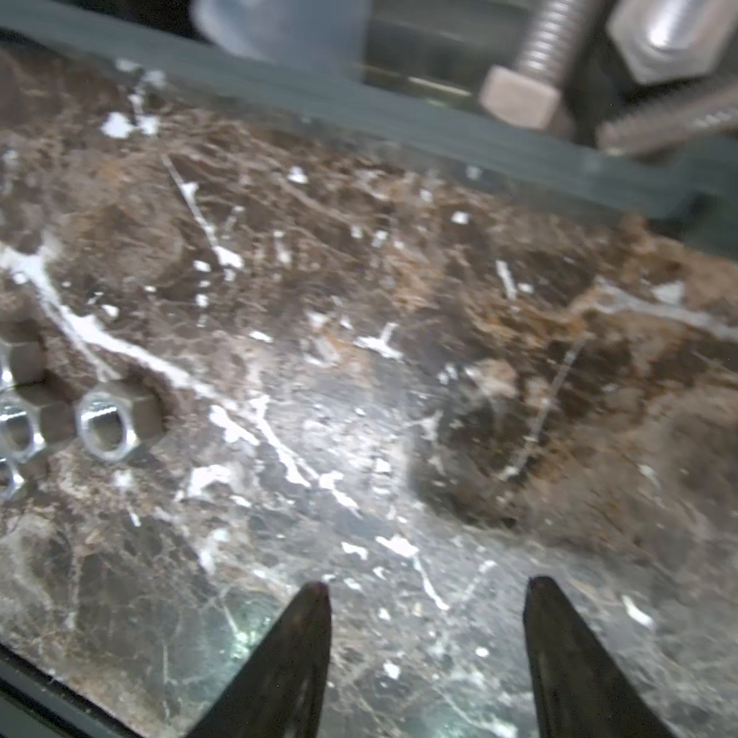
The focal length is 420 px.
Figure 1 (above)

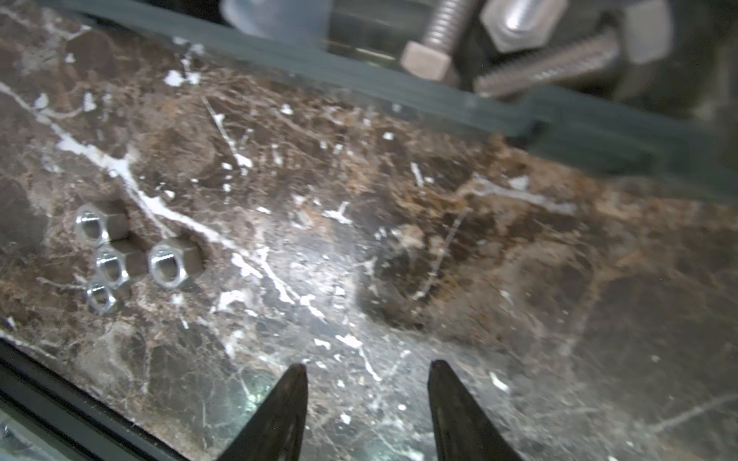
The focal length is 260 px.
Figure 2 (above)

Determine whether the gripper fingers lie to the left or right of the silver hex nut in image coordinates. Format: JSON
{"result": "right"}

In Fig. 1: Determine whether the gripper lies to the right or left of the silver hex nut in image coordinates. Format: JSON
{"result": "right"}

